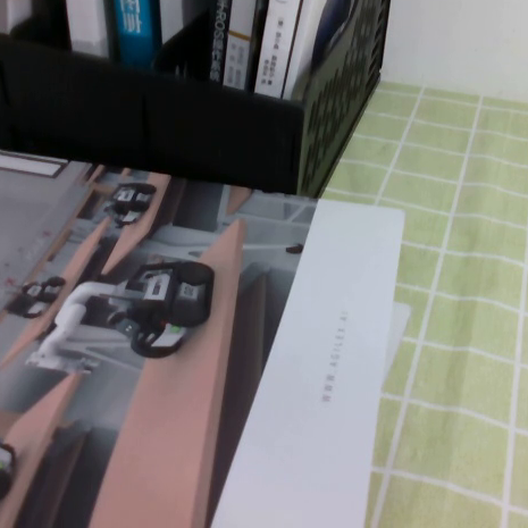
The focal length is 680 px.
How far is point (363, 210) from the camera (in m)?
0.35
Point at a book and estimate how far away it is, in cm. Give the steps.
Location: (283, 31)
Edges: (263, 34), (292, 40)
Span in the image = √((292 - 263)² + (40 - 34)²) = 30 px
Physical span ≈ 1.4 cm
Distance = focal length × physical span / span in the image = 680 × 1.4 / 30 = 31.7 cm
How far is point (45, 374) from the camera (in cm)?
25.8
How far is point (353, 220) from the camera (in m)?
0.34
